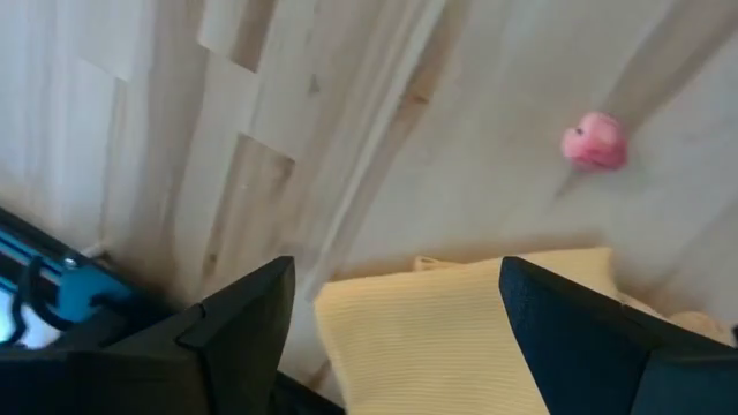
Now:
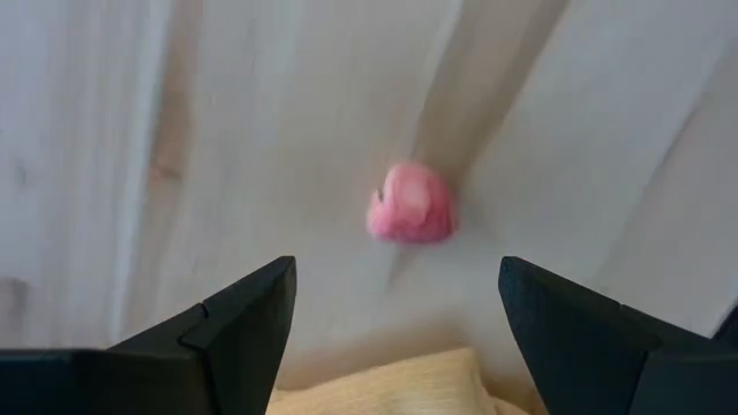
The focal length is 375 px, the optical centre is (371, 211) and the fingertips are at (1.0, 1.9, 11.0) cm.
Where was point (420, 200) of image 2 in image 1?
[609, 138]
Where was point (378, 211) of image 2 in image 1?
[575, 141]
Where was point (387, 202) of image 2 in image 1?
[587, 135]
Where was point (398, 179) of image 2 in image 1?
[596, 122]
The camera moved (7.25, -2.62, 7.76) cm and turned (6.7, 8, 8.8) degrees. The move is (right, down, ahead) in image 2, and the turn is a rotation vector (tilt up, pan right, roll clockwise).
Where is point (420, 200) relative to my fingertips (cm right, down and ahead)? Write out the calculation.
Same point in image 1: (609, 138)
Lens distortion: small
Without the rotation = (609, 138) rotated by (-6.7, -8, -8.8) degrees = (528, 158)
Parallax in x = 528 − 420 = 108 px
Pixels from centre = 528 − 371 = 157 px
Depth = (focal length × move right − pixels from centre × move ahead) / parallax = (375 × 7.25 − 157 × 7.76) / 108 = (2718.75 − 1218.32) / 108 = 1500.43 / 108 = 13.9 cm
Right of the camera = (x − centre x) × depth / focal length = (420 − 371) × 13.9 / 375 = 1.8 cm
Down from the camera = (y − centre y) × depth / focal length = (200 − 211) × 13.9 / 375 = -0.4 cm
From the fingertips = (right, down, depth) − fingertips = (1.8, -0.4, 13.9) − (1.0, 1.9, 11.0) = (0.8, -2.3, 2.9) cm
Between the fingers? no
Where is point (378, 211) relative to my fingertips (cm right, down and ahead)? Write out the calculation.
Same point in image 1: (575, 141)
Lens distortion: small
Without the rotation = (575, 141) rotated by (-6.7, -8, -8.8) degrees = (500, 164)
Parallax in x = 500 − 378 = 122 px
Pixels from centre = 500 − 371 = 129 px
Depth = (focal length × move right − pixels from centre × move ahead) / parallax = (375 × 7.25 − 129 × 7.76) / 122 = (2718.75 − 1001.04) / 122 = 1717.71 / 122 = 14.1 cm
Right of the camera = (x − centre x) × depth / focal length = (378 − 371) × 14.1 / 375 = 0.3 cm
Down from the camera = (y − centre y) × depth / focal length = (211 − 211) × 14.1 / 375 = 0.0 cm
From the fingertips = (right, down, depth) − fingertips = (0.3, 0.0, 14.1) − (1.0, 1.9, 11.0) = (-0.7, -1.9, 3.1) cm
Between the fingers? no
